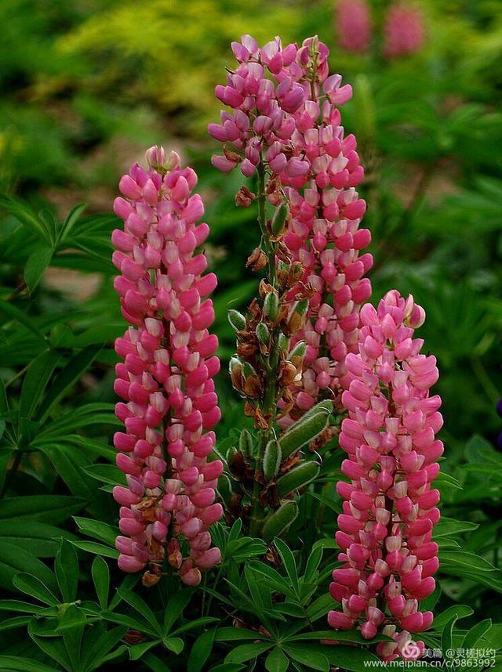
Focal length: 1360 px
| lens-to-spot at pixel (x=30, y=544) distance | 90.1 cm |
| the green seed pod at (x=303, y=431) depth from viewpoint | 83.7 cm |
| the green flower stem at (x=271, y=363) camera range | 82.8 cm |
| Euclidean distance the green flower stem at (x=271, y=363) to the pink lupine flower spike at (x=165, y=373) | 7.2 cm |
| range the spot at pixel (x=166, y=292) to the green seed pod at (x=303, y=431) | 12.8 cm |
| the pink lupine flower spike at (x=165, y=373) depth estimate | 79.1 cm |
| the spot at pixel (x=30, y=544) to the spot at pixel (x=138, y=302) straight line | 21.1 cm |
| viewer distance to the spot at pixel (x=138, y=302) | 78.6 cm |
